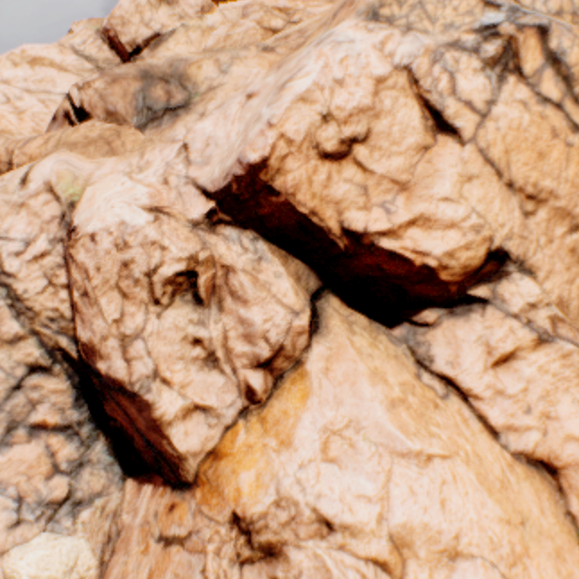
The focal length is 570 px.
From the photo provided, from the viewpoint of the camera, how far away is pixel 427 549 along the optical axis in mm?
16219

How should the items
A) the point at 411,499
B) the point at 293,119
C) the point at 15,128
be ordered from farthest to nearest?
the point at 15,128 → the point at 293,119 → the point at 411,499

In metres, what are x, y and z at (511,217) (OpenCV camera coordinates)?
(7.33, -2.49, 20.30)

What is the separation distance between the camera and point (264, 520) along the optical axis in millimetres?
16691

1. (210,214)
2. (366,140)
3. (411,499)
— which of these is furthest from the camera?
(210,214)

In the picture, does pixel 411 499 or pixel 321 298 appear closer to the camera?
pixel 411 499

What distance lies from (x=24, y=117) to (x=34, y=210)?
12545mm

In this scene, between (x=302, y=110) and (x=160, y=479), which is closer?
(x=302, y=110)

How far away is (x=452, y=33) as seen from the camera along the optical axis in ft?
68.7

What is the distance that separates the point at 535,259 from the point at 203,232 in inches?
456

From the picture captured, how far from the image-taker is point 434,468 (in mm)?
17100

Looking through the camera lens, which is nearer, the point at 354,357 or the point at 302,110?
the point at 302,110

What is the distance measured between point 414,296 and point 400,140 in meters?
5.41

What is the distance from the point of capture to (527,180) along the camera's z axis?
20.8 meters

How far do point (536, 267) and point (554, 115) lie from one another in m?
5.45

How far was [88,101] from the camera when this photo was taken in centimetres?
2822

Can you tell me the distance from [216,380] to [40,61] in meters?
30.2

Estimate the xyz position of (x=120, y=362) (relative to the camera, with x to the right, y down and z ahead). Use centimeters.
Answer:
(-610, 258, 2003)

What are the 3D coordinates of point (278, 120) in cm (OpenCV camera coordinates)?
(-43, -548, 1839)

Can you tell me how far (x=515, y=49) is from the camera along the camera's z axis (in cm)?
2048

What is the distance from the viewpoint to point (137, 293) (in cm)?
1972

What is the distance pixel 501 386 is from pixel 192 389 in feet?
33.2

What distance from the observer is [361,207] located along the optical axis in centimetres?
1925
